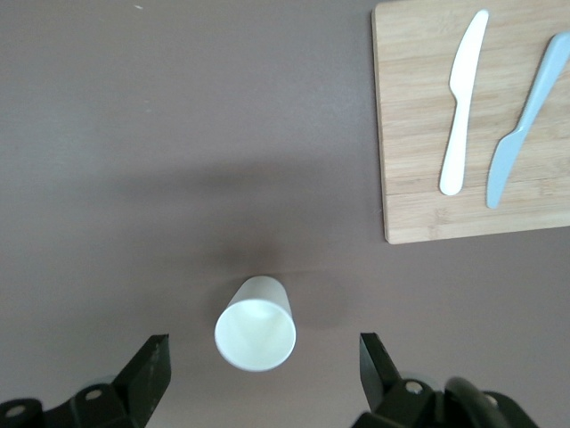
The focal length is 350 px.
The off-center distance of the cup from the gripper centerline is 2 cm left.
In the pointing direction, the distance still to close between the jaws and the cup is 21 cm.
